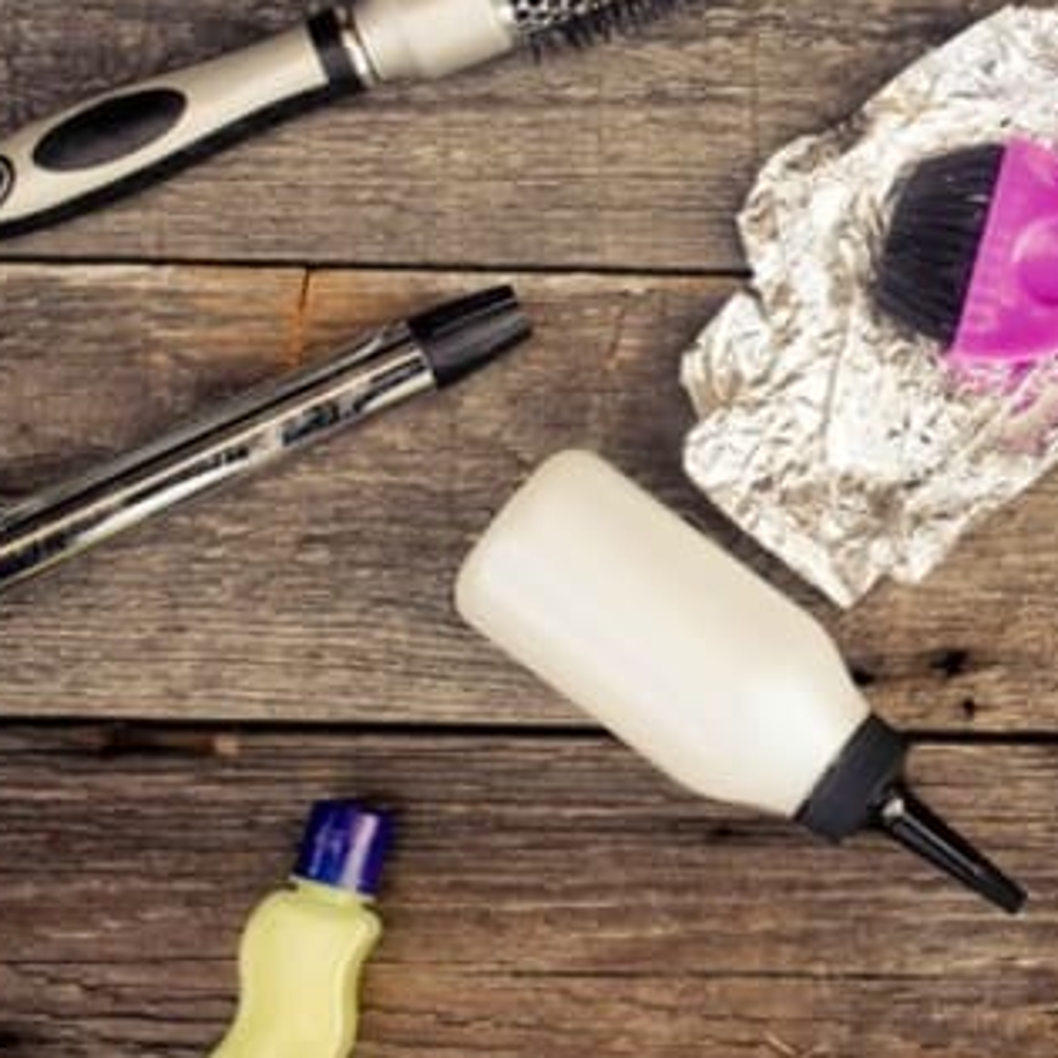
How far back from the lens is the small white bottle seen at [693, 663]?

Approximately 80 cm.

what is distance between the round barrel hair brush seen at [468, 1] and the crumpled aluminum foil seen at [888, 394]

Approximately 14 cm.

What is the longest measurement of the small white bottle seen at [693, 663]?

Approximately 16 cm.

